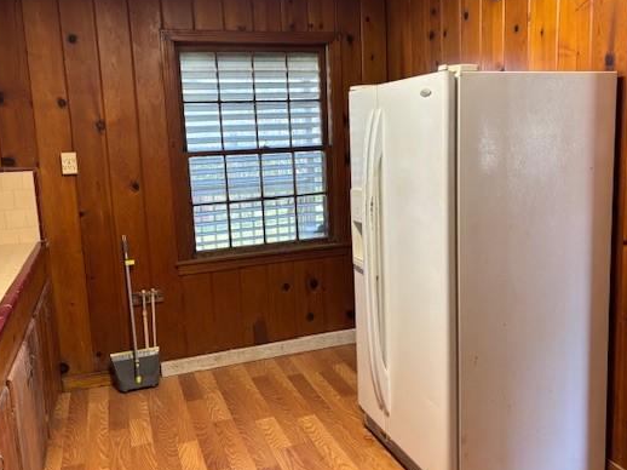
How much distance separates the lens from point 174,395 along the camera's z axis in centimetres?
334

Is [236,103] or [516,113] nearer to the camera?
[516,113]

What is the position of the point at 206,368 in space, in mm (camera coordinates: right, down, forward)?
(-659, 823, 3676)

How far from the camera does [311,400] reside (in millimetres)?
3191

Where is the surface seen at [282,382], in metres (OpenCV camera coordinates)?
(-0.18, 0.85, 3.43)

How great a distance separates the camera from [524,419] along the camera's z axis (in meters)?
2.18

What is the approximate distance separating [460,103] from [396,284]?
0.77 m

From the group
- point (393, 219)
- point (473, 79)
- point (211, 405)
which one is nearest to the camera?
point (473, 79)

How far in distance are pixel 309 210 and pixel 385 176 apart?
5.00ft

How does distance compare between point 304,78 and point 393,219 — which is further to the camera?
point 304,78

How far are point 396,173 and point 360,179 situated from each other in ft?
1.02

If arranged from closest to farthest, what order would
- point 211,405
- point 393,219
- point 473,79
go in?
point 473,79 < point 393,219 < point 211,405

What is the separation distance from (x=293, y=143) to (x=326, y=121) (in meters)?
0.25

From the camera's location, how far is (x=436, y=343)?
2.12m

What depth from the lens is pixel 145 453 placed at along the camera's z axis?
2743mm

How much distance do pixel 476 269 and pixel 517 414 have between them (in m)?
0.59

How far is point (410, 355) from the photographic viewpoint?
7.54 ft

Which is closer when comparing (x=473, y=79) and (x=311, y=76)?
(x=473, y=79)

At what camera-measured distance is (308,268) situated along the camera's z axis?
3813 millimetres

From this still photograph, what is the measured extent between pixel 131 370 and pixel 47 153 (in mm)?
1295

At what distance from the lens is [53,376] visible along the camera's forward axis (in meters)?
3.15

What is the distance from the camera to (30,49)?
3112mm

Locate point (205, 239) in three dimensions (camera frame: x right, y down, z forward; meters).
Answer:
(-0.66, 0.02, 3.63)
